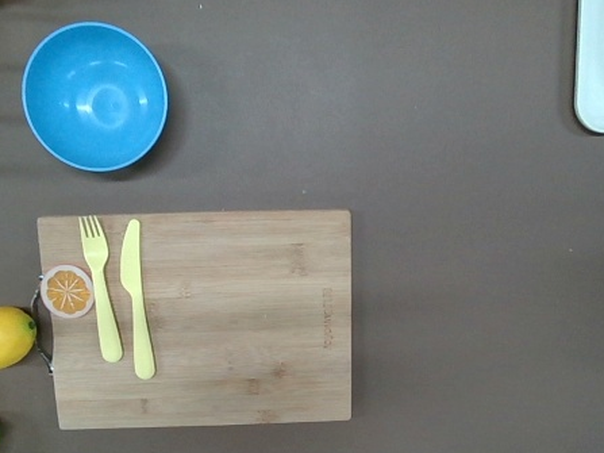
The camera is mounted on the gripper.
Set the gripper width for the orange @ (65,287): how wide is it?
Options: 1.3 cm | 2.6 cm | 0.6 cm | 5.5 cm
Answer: 5.5 cm
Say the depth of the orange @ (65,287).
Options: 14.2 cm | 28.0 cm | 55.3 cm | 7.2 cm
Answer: 55.3 cm
